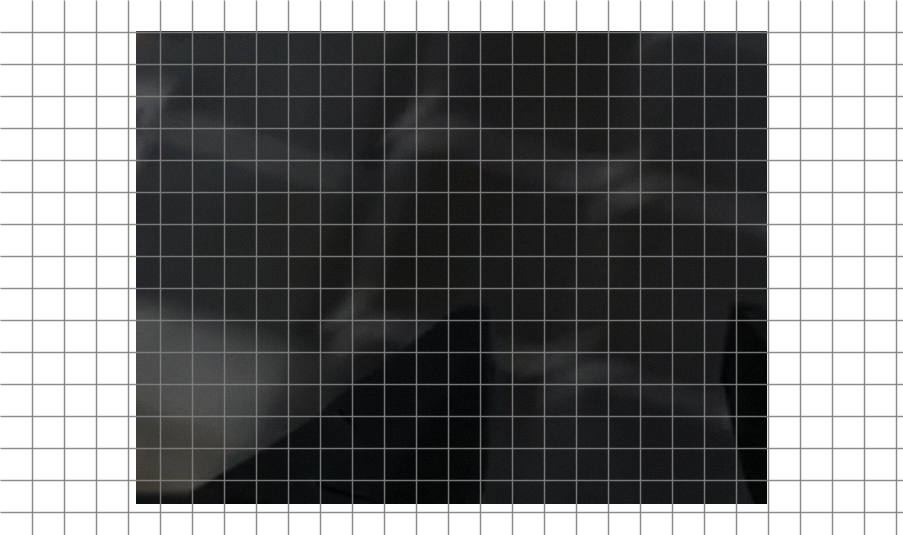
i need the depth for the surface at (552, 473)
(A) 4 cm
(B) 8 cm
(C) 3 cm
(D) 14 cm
(D)

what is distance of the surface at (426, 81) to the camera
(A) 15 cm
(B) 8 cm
(A)

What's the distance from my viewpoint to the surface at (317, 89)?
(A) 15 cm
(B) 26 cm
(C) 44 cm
(A)

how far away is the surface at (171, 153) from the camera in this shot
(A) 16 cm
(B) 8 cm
(A)

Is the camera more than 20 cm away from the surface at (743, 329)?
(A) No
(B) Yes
(A)

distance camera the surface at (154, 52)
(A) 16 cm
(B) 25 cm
(A)

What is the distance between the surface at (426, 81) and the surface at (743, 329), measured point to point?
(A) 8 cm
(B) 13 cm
(A)

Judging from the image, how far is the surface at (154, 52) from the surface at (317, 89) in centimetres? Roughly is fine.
4 cm

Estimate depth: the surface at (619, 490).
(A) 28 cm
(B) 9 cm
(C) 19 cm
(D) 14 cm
(D)

